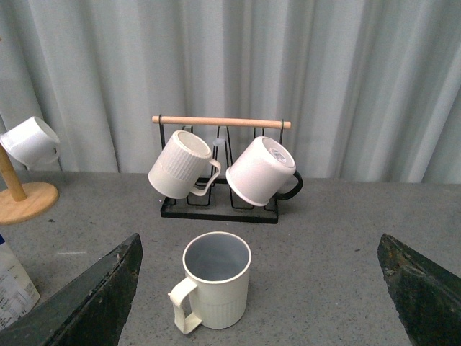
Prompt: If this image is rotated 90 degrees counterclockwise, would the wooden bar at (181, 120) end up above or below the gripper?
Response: below

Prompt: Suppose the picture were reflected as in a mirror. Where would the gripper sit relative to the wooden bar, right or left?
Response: left

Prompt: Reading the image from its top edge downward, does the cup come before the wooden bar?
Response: no

